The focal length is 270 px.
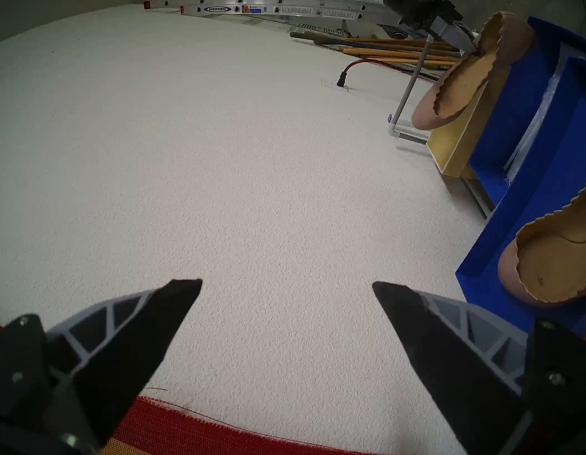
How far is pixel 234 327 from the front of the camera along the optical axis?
0.309 meters

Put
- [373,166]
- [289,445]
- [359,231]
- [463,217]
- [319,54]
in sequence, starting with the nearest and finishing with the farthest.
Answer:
[289,445]
[359,231]
[463,217]
[373,166]
[319,54]

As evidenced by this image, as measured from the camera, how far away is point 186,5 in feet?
5.800

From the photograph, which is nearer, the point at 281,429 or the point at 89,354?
the point at 89,354

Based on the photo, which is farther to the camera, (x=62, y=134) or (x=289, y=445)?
(x=62, y=134)

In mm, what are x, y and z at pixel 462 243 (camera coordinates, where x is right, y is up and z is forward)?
(325, -33, 499)

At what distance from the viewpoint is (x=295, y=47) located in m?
1.469

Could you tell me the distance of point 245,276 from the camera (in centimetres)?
35.9

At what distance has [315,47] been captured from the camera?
1583 millimetres

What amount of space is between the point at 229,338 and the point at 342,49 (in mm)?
1900

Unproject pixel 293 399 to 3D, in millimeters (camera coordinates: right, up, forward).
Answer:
(1, -176, 268)

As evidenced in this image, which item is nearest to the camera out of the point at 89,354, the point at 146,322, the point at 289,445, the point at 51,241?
the point at 89,354

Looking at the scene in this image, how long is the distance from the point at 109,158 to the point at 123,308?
0.512 metres

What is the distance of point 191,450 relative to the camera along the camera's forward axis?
0.684 ft

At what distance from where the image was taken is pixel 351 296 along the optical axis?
37.0 centimetres

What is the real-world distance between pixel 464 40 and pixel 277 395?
53.5 centimetres

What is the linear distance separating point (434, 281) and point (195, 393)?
0.368 m

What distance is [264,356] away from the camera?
0.293m

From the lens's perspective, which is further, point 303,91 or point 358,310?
point 303,91

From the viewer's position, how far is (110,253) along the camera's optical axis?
0.338m

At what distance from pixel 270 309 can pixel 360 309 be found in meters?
0.120

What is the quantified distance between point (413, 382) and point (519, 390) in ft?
1.015

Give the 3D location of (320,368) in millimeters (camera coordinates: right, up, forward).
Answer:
(31, -156, 295)
